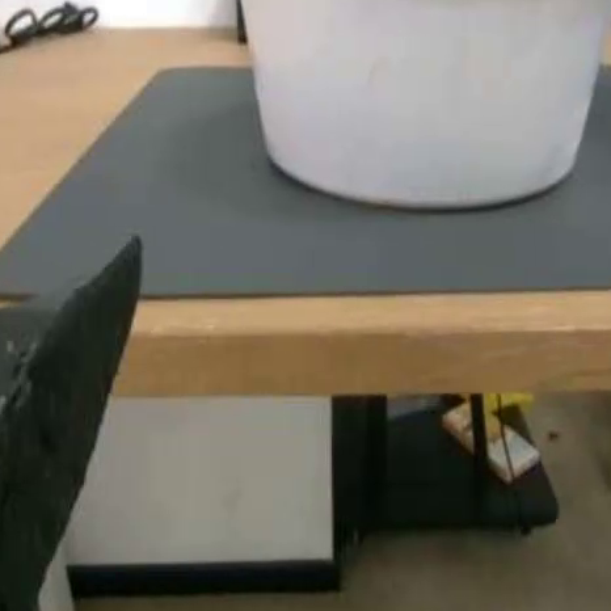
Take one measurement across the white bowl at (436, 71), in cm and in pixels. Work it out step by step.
Actual size ≈ 18.7 cm
Endpoints: (254, 69), (595, 74)
Size in the image = √((595 - 254)² + (74 - 69)²) = 341 px
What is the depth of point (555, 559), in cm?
123.9
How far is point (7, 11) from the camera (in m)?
0.860
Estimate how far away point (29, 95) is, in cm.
57.4
